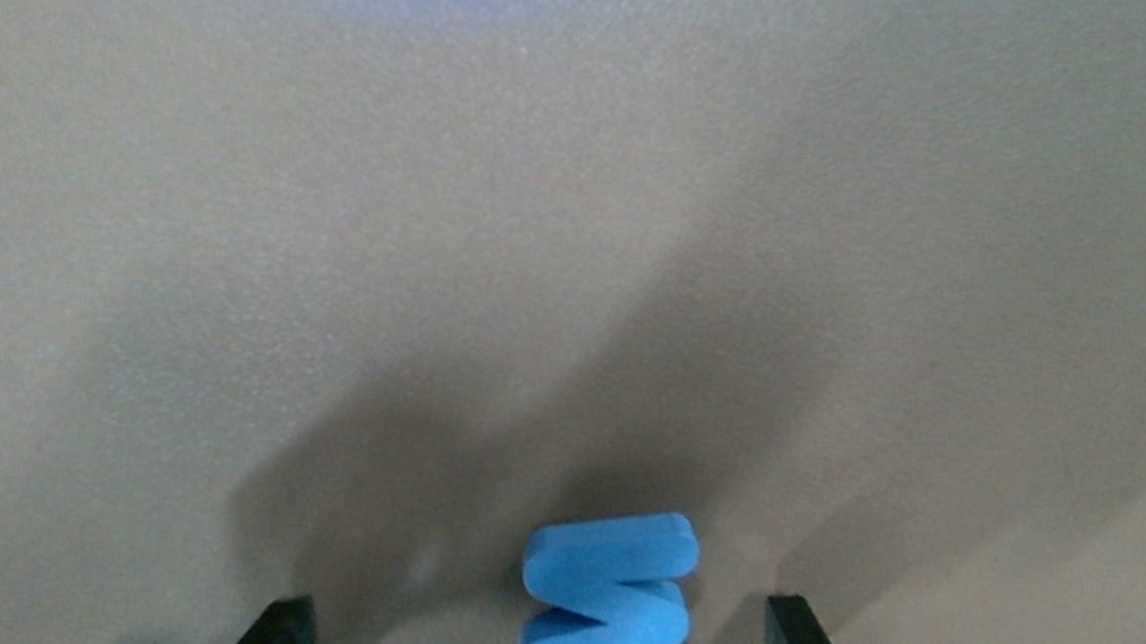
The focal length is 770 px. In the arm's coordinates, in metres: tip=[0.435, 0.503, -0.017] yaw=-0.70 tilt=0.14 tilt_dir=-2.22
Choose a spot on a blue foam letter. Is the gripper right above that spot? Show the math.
Blue foam letter: at (612, 629)
Going straight down, the gripper lands at: (541, 609)
Error right in the picture: about 0.015 m
Error up in the picture: about 0.010 m (measured in the arm's xy plane; from this camera angle, the point appears below the landing spot)
Picture right, in the arm's axes = (cos(yaw), sin(yaw)) = (cos(-0.70), sin(-0.70)) = (0.765, -0.644)
Picture up, in the arm's axes = (-sin(yaw), cos(yaw)) = (0.644, 0.765)
Move = error right * picture right + error up * picture up = 0.015 * (0.765, -0.644) + 0.010 * (0.644, 0.765) = (0.018, -0.002) m
New position = tip + move = (0.435, 0.503) + (0.018, -0.002) = (0.453, 0.501) m
Distance to move = sqrt(0.018^2 + (-0.002)^2) = 0.018 m
Lined up (within 0.02 m)? 0.018 < 0.02, so yes
